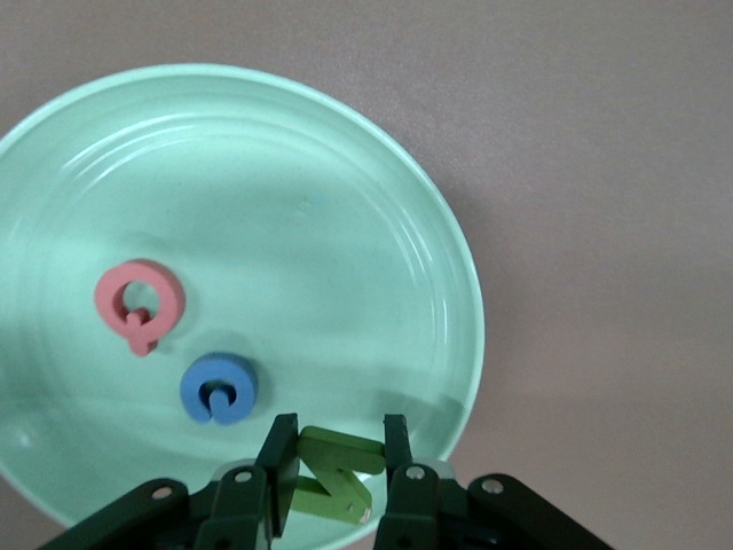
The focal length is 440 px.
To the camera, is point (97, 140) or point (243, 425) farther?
point (243, 425)

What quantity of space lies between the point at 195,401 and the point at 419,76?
0.158 m

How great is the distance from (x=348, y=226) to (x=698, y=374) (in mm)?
174

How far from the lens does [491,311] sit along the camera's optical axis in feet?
0.624

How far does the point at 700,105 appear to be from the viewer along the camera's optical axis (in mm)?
174

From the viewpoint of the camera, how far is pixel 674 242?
0.186 metres

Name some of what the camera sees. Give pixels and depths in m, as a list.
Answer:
- green angular letter (335, 476): 0.152 m

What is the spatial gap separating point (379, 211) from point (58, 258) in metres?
0.127

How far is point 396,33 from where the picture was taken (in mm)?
163

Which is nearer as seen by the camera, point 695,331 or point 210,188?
point 210,188

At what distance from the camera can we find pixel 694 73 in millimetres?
171

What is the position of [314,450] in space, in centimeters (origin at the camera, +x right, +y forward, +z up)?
(-1.9, 15.1, -5.9)

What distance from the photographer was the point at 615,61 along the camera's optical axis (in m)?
0.168

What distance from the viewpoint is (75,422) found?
0.607ft

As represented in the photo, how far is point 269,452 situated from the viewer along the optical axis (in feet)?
0.429

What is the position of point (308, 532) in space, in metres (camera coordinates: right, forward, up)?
(-0.026, 0.186, -0.108)

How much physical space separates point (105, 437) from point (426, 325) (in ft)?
0.479
